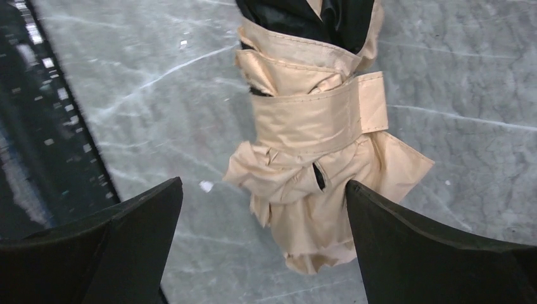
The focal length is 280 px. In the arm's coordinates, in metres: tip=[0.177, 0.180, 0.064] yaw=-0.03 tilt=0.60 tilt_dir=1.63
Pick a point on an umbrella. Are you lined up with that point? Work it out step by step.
Umbrella: at (323, 145)
Going straight down, the gripper lands at: (262, 185)
Offset right in the image ≈ 0.031 m
Offset up in the image ≈ 0.024 m
Image right, in the arm's axes = (cos(yaw), sin(yaw)) = (cos(-0.03), sin(-0.03)) = (1.000, -0.030)
Image up, in the arm's axes = (-sin(yaw), cos(yaw)) = (0.030, 1.000)
Move = offset right × image right + offset up × image up = 0.031 × (1.000, -0.030) + 0.024 × (0.030, 1.000) = (0.032, 0.023) m
Goal = tip + move = (0.177, 0.180) + (0.032, 0.023) = (0.209, 0.203) m
Distance to move = √(0.032² + 0.023²) = 0.039 m
Lined up (within 0.02 m)? 0.039 ≥ 0.02, so no
